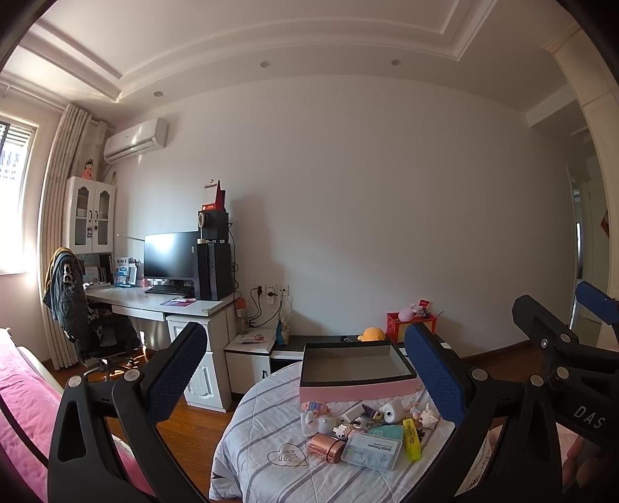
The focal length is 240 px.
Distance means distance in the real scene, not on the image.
Query: Distance of the spot at (334, 229) relative to the spot at (476, 242)? Reply in plain English.
Result: The distance is about 1.21 m.
Query: camera distance: the spot at (322, 360) less than the spot at (317, 220)? Yes or no?
Result: yes
Query: Find the distance between the spot at (419, 134) and the spot at (317, 220). Reply in plain English.
Result: Looks like 1.14 m.
Query: The spot at (419, 134) — depth? Reply in plain English.
Result: It's about 1.63 m away.
